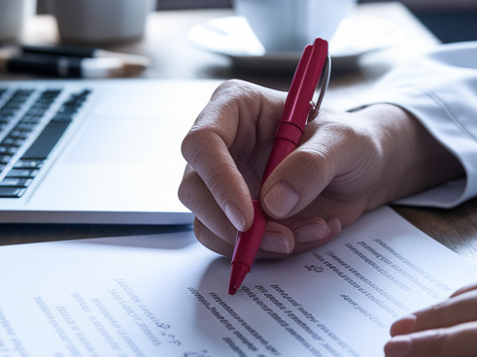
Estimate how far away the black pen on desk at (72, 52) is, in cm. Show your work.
Edges: (20, 46), (112, 54)
True size ≈ 9.9 cm
Apparent size = sqrt((112 - 20)^2 + (54 - 46)^2) = 92 px
Focal length ≈ 950 px
Distance = focal length * true size / apparent size = 950 * 9.9 / 92 = 102.2 cm
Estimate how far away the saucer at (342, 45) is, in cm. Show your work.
Edges: (187, 36), (397, 36)
True size ≈ 22.8 cm
Apparent size = 397 - 187 = 210 px
Distance = focal length * true size / apparent size = 950 * 22.8 / 210 = 103.1 cm
